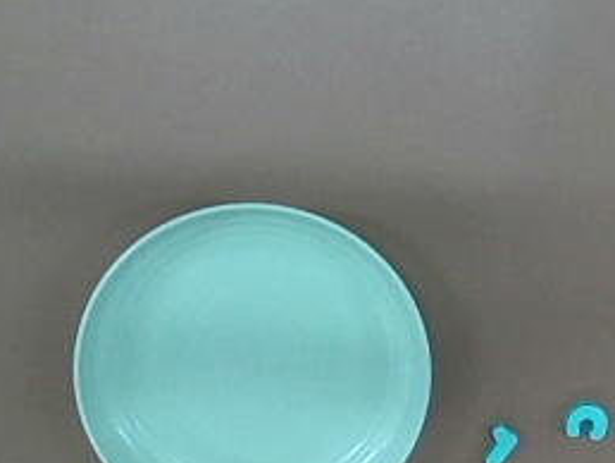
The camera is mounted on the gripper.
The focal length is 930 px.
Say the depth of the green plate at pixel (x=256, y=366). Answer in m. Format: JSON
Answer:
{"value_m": 0.536}
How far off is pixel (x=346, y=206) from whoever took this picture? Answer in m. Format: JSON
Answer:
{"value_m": 0.519}
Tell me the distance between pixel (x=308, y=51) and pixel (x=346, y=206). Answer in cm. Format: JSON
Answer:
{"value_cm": 8.8}
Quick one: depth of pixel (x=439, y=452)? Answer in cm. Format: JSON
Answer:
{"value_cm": 55.0}
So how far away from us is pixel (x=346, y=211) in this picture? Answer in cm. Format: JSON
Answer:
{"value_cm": 51.9}
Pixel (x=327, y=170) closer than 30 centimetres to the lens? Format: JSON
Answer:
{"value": false}
